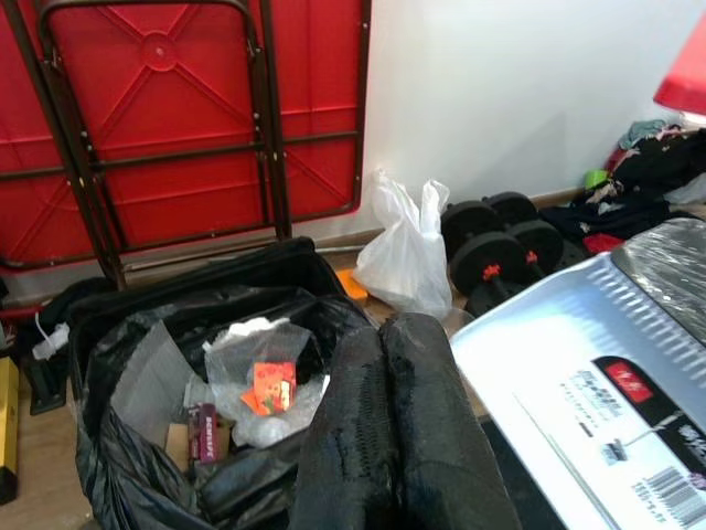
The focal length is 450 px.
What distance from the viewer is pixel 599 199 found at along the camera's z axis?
4.891ft

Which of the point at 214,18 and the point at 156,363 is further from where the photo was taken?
the point at 214,18

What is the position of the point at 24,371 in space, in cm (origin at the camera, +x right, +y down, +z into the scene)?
(-72.4, 23.4, 97.4)

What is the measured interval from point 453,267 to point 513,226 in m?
0.201

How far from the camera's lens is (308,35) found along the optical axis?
0.907 m

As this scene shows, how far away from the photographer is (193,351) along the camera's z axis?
0.789 metres

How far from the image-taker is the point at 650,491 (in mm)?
265

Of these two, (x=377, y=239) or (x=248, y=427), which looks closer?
(x=248, y=427)

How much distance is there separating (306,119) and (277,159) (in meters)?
0.119

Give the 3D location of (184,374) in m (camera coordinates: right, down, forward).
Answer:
(-0.297, 0.191, 0.773)

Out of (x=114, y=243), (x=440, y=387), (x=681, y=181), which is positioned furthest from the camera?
(x=681, y=181)

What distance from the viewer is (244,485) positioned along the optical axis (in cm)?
59.8

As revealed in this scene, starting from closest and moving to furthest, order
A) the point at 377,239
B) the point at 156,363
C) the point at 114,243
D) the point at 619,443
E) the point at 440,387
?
the point at 440,387
the point at 619,443
the point at 156,363
the point at 114,243
the point at 377,239

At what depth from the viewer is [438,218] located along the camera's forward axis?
1.111 metres

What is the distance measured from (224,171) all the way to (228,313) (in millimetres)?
356

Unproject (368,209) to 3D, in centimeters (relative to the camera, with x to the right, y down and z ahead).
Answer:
(3.7, -15.8, 128.3)

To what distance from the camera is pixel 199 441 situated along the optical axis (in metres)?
0.724

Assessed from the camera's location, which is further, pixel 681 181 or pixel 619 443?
pixel 681 181

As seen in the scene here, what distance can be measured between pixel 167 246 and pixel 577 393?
3.159ft

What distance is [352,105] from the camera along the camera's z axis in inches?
40.60

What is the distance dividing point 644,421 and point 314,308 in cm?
59.2

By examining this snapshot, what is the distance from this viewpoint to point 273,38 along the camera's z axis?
0.842 metres

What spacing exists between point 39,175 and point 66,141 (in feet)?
0.419
